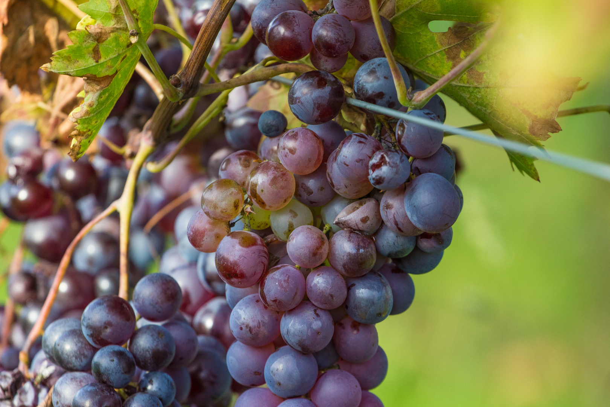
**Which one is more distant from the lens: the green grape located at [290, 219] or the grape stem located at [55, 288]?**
Farther: the grape stem

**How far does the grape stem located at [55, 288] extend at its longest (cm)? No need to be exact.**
7 centimetres or so.

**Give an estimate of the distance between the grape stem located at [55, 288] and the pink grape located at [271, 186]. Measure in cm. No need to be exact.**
roughly 9 centimetres

